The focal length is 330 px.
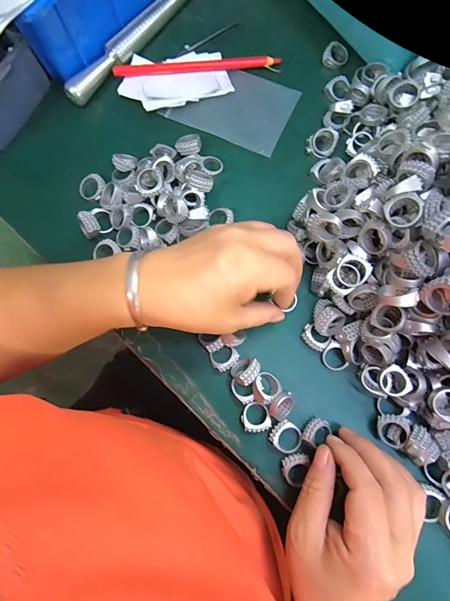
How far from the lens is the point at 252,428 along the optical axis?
0.26 m

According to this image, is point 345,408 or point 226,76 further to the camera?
point 226,76

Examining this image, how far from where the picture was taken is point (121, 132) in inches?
12.86

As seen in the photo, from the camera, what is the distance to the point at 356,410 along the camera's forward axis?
0.27 metres

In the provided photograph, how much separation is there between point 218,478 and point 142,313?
152mm

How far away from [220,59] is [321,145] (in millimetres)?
140

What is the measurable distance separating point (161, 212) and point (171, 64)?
0.17 meters

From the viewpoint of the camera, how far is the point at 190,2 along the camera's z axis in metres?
0.35

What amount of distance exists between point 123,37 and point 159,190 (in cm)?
17.6

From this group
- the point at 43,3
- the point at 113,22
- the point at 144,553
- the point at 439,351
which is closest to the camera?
the point at 144,553

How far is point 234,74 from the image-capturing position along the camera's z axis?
33.4cm

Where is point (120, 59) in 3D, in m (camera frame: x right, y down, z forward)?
(-0.105, -0.241, 0.328)

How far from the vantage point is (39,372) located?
40.0 cm

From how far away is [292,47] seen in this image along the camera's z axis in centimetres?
34.0

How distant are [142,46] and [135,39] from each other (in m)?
0.01

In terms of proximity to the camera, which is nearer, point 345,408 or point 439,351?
point 439,351

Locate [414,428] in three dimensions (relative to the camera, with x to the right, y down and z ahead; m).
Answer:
(0.142, 0.096, 0.245)

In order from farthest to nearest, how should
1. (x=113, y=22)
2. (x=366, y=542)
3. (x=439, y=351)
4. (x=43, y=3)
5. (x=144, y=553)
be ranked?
(x=113, y=22) > (x=43, y=3) > (x=439, y=351) > (x=366, y=542) > (x=144, y=553)

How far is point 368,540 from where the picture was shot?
19.0 centimetres

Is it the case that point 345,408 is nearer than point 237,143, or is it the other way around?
point 345,408

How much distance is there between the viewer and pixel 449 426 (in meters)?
0.24

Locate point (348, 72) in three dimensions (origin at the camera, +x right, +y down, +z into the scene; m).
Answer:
(0.125, -0.230, 0.330)

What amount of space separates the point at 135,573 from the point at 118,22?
446 mm
